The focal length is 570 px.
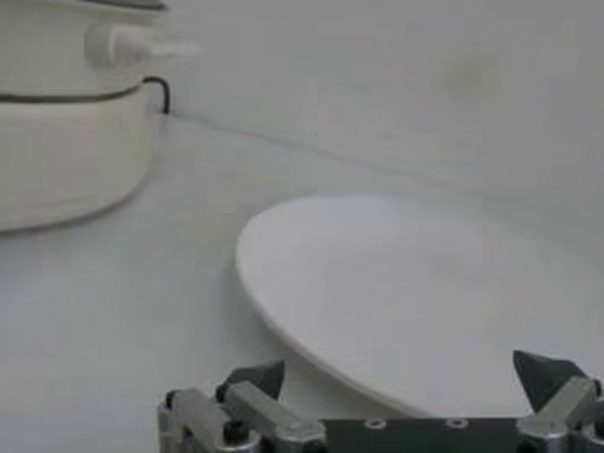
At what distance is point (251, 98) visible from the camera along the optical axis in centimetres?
72.9

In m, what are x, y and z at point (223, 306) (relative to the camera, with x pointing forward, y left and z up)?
(0.356, 0.047, -0.049)

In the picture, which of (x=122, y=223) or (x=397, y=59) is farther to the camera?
(x=397, y=59)

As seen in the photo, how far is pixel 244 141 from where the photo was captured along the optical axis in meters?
0.71

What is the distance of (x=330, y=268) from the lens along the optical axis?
41.3 cm

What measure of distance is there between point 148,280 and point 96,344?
0.241 ft

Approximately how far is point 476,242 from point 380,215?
91 mm

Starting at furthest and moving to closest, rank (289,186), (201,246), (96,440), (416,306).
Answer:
(289,186)
(201,246)
(416,306)
(96,440)

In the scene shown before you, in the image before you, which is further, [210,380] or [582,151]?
[582,151]

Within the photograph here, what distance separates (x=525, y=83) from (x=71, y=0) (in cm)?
51.1

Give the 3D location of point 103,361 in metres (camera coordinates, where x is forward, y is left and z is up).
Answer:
(0.291, 0.096, -0.066)

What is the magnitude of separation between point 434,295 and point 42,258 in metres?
0.26

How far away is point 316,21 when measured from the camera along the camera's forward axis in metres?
0.69

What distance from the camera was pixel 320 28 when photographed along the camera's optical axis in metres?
0.69

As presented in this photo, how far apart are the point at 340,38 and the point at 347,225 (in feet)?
1.02

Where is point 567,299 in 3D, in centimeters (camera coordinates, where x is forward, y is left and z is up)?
(42.8, -21.2, -5.8)

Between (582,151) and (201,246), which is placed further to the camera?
(582,151)

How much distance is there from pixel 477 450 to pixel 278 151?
0.58 m

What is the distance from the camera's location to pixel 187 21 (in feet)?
2.36

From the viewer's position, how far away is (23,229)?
384 mm

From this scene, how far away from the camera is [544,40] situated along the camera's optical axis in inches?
25.11

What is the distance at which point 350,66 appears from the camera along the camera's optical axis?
0.69 m

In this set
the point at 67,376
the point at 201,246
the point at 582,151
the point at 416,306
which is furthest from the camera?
the point at 582,151
